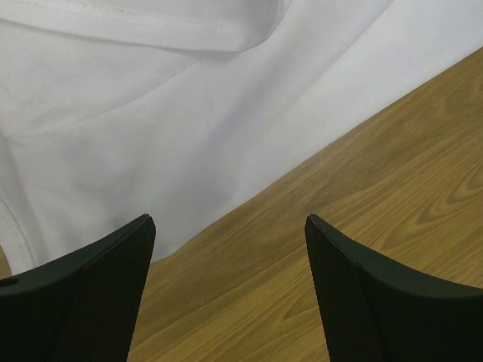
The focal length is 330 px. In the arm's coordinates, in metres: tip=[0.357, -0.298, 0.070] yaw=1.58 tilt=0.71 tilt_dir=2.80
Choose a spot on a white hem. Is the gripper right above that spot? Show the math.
White hem: pixel (156, 33)
Where the gripper would land: (206, 194)
Offset right in the image ~ -0.025 m
Offset up in the image ~ 0.088 m
Image right, in the arm's axes = (cos(yaw), sin(yaw)) = (cos(1.58), sin(1.58)) = (-0.009, 1.000)
Image up, in the arm's axes = (-sin(yaw), cos(yaw)) = (-1.000, -0.009)
Move = offset right * image right + offset up * image up = -0.025 * (-0.009, 1.000) + 0.088 * (-1.000, -0.009) = (-0.088, -0.026) m
New position = tip + move = (0.357, -0.298) + (-0.088, -0.026) = (0.269, -0.324) m
Distance to move = sqrt((-0.088)**2 + (-0.026)**2) = 0.092 m
Lined up (within 0.02 m)? 0.092 >= 0.02, so no
